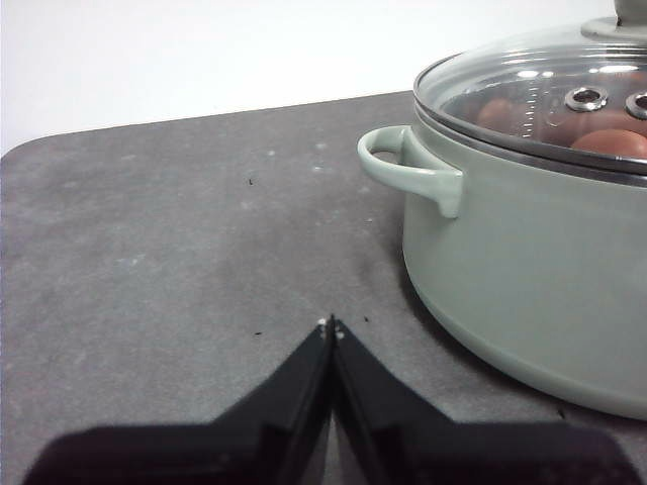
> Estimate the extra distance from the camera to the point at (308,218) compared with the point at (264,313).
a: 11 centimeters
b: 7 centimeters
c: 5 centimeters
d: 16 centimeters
a
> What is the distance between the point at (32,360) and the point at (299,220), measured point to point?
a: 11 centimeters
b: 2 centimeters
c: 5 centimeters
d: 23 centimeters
d
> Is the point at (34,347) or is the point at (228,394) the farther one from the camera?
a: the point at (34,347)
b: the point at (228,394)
a
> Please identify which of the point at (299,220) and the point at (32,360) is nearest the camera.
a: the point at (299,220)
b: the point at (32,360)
b
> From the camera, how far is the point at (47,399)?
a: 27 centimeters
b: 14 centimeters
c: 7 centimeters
a
